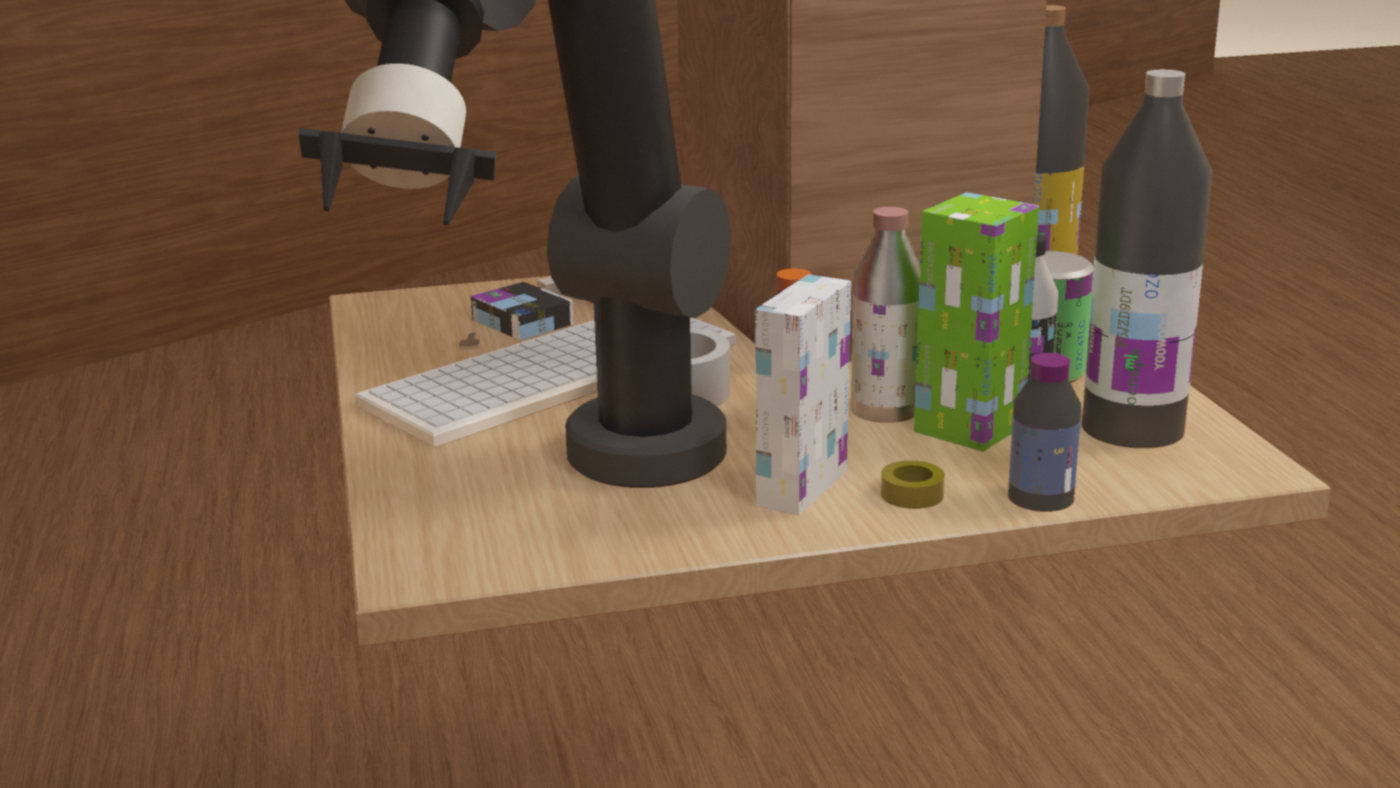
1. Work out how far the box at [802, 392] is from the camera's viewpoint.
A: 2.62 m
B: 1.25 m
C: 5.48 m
B
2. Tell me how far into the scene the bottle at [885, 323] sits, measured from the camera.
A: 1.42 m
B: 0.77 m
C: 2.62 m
A
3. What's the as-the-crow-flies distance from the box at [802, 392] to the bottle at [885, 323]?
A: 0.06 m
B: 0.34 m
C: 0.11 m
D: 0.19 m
D
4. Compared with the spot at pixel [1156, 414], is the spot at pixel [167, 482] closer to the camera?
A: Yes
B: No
B
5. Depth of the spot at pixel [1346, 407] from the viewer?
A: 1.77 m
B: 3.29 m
B
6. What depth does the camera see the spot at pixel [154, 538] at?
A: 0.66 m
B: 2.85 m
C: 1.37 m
B
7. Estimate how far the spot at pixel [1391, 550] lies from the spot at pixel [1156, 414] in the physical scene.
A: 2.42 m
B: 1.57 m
B
